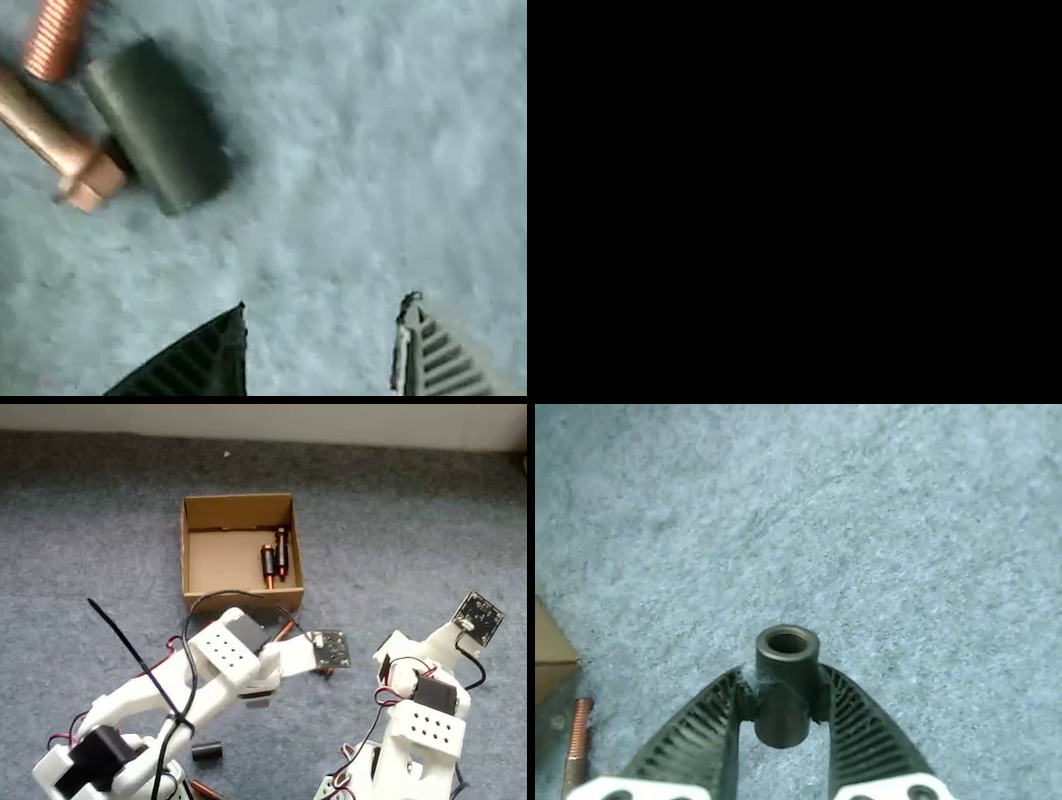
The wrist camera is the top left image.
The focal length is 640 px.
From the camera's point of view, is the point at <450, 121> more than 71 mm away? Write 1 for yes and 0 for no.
1
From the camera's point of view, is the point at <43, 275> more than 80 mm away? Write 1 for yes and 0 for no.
1
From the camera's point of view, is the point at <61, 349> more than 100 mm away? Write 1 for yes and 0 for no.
1
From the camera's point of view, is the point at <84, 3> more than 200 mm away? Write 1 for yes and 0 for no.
0
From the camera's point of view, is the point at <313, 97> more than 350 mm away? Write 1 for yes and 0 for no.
0
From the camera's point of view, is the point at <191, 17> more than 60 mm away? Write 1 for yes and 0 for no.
1
